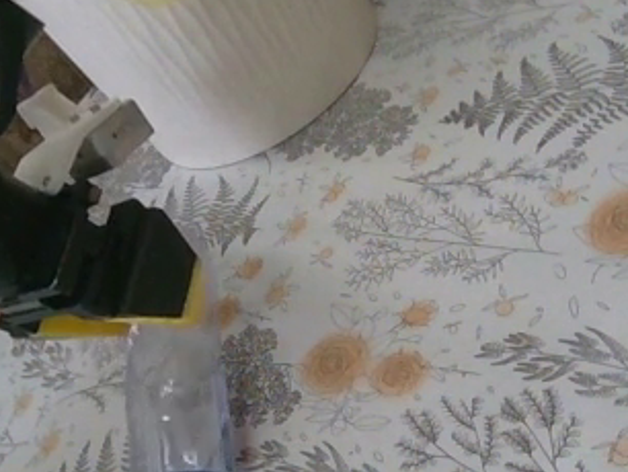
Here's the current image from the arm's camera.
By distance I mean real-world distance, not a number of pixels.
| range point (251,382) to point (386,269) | 0.105 m |
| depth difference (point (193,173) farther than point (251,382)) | 0.186 m |
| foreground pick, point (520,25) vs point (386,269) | Point (386,269) |
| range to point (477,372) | 0.411 m |
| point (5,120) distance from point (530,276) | 0.276 m |
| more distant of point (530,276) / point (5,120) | Point (530,276) |
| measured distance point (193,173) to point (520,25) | 0.273 m |
